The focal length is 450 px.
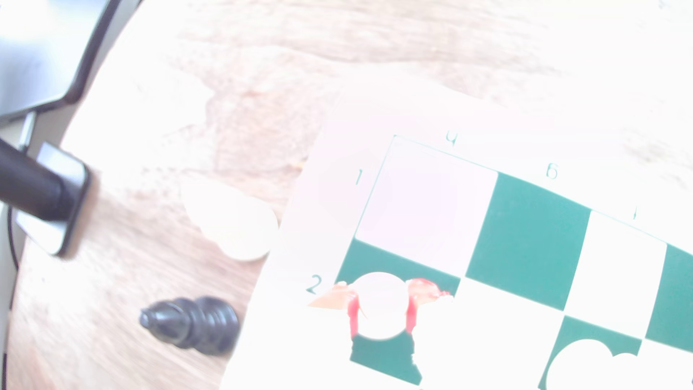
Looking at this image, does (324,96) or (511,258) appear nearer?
(511,258)

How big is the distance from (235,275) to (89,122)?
11.4 cm

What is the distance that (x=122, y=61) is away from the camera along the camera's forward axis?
181 millimetres

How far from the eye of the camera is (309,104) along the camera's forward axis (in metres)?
0.160

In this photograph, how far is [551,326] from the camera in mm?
129

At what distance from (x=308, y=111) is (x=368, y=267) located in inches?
2.40

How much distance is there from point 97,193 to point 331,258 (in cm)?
11.0

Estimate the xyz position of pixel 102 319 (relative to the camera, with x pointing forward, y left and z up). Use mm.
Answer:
(147, 107, -48)

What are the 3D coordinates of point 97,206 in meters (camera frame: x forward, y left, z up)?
(0.160, 0.115, -0.001)

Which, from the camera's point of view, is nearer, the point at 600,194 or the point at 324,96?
the point at 600,194

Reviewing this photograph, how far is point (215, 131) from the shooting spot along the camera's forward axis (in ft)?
0.530

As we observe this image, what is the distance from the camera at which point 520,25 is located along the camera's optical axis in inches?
6.30

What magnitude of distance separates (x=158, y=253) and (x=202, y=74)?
0.251 feet

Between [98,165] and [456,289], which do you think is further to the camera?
[98,165]

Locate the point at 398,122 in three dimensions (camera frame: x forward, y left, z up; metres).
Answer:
(0.153, -0.012, 0.028)

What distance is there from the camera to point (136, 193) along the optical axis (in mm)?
159

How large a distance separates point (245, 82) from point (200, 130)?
0.026 meters

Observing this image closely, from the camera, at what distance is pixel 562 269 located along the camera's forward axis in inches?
5.25

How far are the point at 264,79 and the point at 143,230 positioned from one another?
7.6 centimetres

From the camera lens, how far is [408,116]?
154 millimetres

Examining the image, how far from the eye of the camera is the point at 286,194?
152mm
